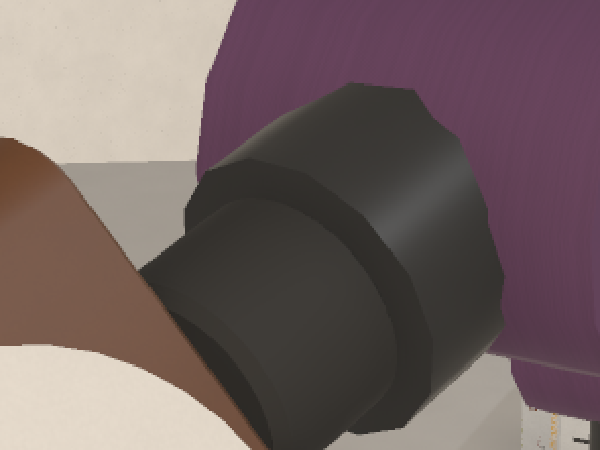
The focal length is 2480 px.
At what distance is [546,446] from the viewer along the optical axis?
1.04 m

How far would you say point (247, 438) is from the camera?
53.3 centimetres

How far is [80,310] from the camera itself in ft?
1.71

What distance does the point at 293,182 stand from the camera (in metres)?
0.56

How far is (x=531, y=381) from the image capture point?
879 millimetres

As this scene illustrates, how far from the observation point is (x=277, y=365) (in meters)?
0.53
